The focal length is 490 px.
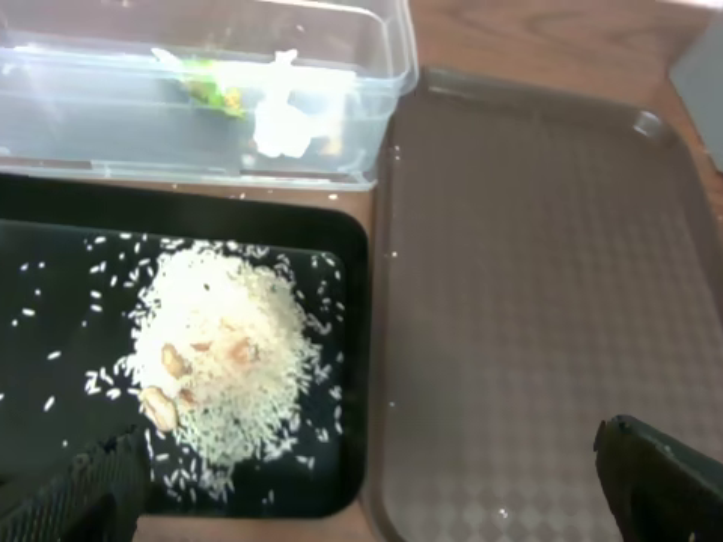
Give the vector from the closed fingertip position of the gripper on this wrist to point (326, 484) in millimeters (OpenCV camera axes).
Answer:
(-21, 89, 186)

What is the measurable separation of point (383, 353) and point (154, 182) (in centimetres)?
20.9

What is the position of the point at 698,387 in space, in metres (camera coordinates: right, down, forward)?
(0.248, 0.086, 0.352)

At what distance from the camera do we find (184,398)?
288mm

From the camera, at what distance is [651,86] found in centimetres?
52.6

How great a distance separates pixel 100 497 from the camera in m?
0.080

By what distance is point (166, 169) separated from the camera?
364mm

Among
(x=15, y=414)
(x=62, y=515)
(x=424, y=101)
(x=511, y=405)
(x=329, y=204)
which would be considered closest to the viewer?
(x=62, y=515)

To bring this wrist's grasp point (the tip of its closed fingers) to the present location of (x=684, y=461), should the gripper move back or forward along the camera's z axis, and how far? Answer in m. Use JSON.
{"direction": "back", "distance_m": 0.023}

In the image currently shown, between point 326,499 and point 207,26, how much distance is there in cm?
37.2

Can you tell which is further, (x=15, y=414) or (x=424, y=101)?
(x=424, y=101)

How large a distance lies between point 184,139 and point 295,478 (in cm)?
23.6

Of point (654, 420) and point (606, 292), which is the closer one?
point (654, 420)

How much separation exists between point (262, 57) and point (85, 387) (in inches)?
11.87

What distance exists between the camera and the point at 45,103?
30.8 cm

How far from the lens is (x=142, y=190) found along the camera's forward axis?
0.318 metres

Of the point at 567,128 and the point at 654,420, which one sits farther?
the point at 567,128

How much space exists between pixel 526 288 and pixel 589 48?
33.8 cm

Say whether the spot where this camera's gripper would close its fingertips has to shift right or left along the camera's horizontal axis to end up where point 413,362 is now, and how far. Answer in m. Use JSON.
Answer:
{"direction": "right", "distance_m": 0.034}

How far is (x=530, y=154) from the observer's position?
441mm

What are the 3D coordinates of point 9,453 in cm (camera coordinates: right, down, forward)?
(-18.8, 9.8, 26.2)

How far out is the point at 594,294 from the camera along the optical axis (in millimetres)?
377

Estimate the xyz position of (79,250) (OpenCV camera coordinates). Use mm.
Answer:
(-187, -13, 325)

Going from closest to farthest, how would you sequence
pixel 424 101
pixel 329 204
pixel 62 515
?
pixel 62 515, pixel 329 204, pixel 424 101

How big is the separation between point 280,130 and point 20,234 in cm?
18.5

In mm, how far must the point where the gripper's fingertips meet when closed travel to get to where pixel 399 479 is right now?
214

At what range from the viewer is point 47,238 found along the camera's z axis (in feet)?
1.068
